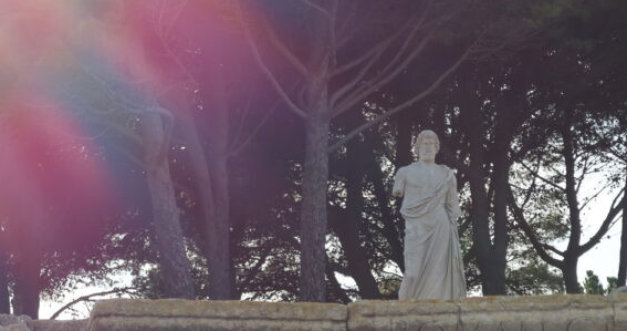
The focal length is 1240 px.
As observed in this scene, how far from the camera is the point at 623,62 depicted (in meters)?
18.5

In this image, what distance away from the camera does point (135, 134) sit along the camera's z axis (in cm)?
1573

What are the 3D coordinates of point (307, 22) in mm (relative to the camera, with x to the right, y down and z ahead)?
(-74, -1911, 16573)

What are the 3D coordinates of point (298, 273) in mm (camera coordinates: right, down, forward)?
(-253, 1768, 20224)

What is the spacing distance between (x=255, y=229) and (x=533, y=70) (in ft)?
16.3

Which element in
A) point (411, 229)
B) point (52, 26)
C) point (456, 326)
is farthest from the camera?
point (52, 26)

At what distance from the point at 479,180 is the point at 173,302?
49.9 feet

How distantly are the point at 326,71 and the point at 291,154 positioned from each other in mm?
2651

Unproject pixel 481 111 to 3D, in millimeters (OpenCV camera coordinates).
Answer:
(2610, -842, 19271)

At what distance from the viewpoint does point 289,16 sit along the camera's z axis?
53.8 feet

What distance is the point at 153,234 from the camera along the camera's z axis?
19101mm

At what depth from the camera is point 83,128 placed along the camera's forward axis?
1562 cm

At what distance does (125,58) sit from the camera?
14623 mm

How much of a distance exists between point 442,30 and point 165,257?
4.66 metres

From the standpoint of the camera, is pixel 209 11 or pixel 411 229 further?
pixel 209 11

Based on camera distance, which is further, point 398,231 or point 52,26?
point 398,231

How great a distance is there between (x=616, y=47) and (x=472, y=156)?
273 cm

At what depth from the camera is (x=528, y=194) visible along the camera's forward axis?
21.3 metres

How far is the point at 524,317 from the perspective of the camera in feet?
13.6

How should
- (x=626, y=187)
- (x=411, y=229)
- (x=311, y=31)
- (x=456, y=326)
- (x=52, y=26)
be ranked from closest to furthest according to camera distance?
(x=456, y=326)
(x=411, y=229)
(x=52, y=26)
(x=311, y=31)
(x=626, y=187)

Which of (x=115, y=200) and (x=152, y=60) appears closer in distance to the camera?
(x=152, y=60)

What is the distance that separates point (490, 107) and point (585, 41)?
8.08 ft

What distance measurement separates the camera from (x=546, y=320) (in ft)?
13.6
